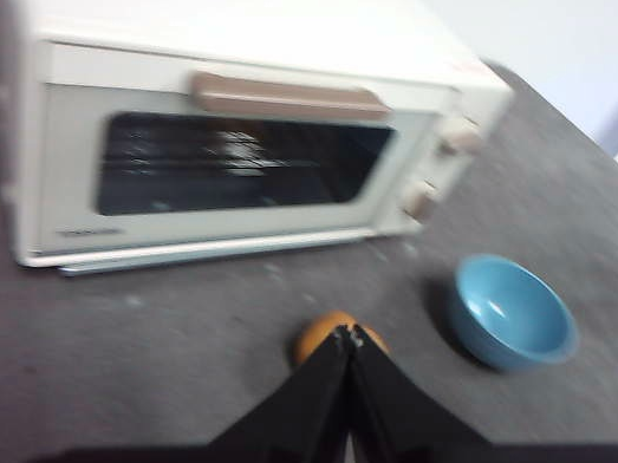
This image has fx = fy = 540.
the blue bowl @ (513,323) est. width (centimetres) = 11.5
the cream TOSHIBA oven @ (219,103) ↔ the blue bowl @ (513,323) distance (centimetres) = 37.4
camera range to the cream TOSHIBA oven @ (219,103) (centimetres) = 31.0
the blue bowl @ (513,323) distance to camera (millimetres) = 544
